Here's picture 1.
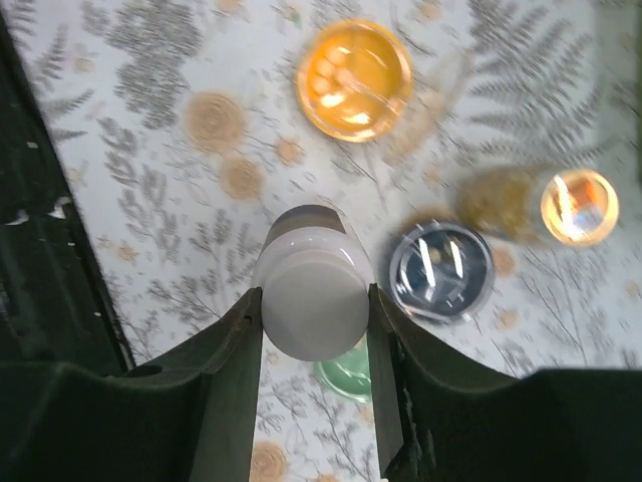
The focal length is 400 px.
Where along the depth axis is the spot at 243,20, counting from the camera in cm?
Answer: 25.8
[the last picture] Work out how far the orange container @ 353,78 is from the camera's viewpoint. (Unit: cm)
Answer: 25.9
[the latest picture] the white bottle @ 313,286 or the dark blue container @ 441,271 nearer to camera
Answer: white bottle
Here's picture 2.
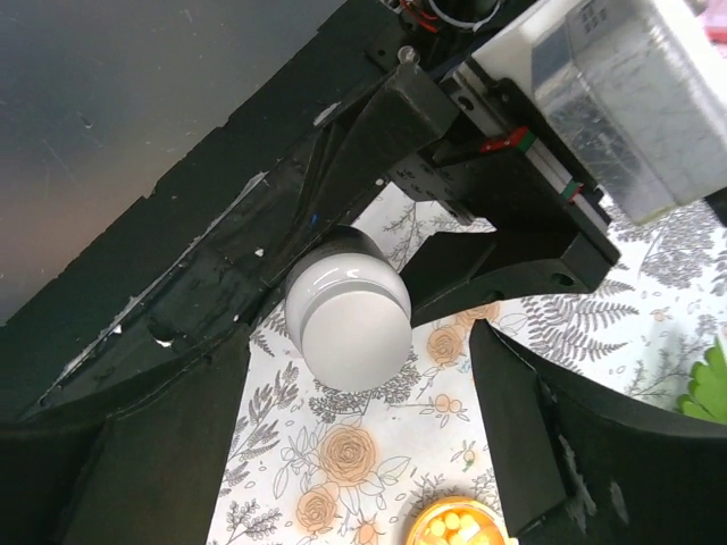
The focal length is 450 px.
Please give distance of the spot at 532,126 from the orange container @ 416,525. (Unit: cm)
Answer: 26.1
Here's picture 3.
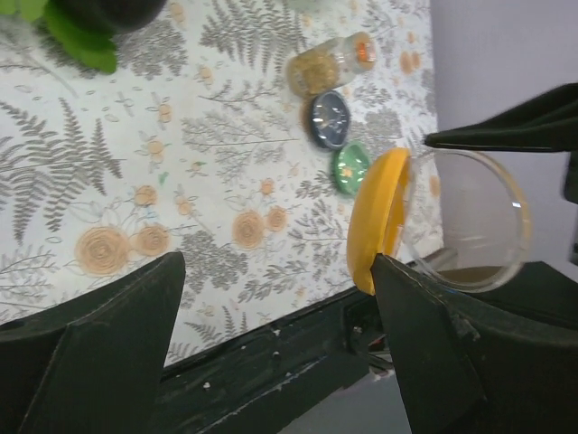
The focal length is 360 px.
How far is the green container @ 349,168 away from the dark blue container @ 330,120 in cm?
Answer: 7.3
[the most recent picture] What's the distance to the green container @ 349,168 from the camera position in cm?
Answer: 48.5
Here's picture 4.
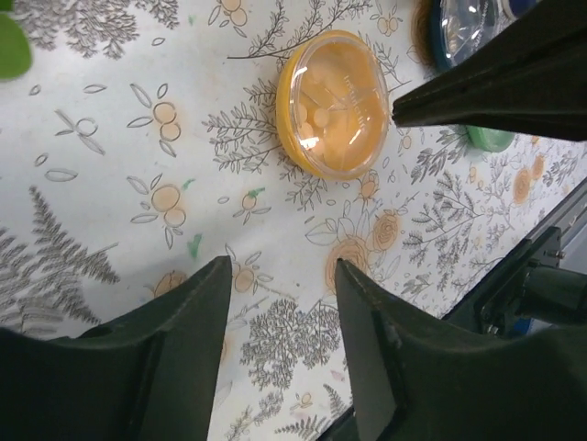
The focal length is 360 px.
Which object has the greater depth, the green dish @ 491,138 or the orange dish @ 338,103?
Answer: green dish
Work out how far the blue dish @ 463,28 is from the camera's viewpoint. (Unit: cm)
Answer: 24.3
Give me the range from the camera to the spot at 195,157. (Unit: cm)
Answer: 16.5
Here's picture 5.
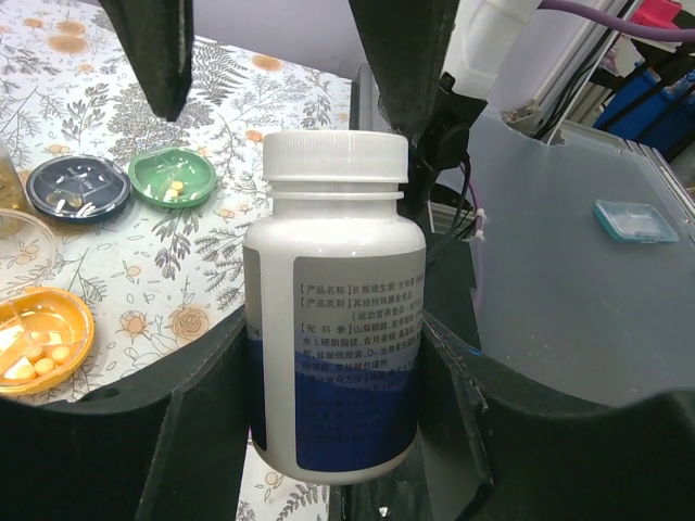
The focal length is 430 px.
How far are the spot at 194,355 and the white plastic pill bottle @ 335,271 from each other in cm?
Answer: 3.7
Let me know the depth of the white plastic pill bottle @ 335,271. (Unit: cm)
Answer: 9.6
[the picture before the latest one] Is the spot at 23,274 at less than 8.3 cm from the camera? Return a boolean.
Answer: False
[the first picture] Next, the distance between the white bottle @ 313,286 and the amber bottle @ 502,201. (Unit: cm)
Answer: 14.5
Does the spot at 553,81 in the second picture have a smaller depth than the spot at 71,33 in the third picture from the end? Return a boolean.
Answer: True
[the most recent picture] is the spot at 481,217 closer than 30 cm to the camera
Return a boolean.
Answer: False
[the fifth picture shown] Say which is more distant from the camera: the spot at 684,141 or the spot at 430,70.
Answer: spot at 684,141
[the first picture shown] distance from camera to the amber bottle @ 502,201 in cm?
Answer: 22.8
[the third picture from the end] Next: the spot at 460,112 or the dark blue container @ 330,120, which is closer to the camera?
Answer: dark blue container @ 330,120
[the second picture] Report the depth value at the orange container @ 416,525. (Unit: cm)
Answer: 29.2
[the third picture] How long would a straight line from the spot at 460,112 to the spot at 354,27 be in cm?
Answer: 31.8
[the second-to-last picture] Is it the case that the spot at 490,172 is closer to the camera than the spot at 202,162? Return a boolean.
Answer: False
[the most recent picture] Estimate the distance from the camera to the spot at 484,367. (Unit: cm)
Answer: 8.9
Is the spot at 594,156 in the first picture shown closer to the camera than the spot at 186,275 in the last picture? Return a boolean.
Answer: True
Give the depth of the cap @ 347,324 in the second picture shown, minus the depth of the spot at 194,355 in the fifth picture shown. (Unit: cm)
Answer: 5.5
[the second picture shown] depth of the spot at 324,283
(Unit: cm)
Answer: 16.5
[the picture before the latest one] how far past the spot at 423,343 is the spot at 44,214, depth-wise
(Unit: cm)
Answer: 7.0
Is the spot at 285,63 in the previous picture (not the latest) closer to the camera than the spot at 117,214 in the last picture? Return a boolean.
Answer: True
